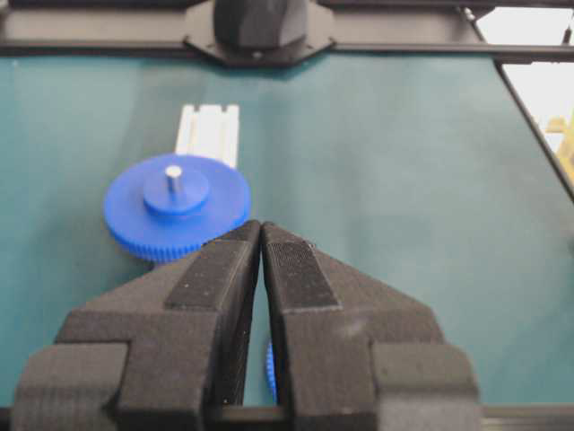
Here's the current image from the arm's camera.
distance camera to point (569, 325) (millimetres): 317
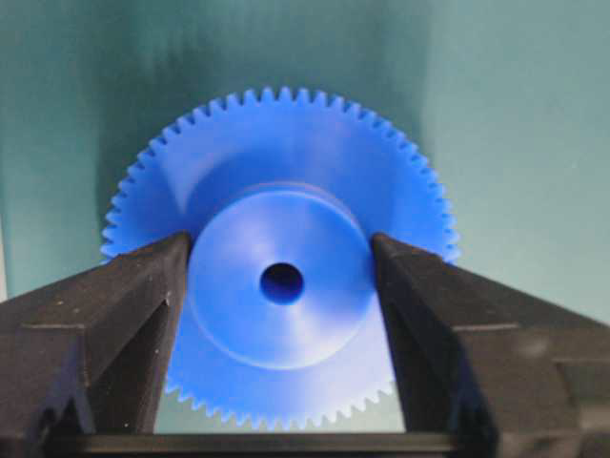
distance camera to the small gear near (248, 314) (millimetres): 158
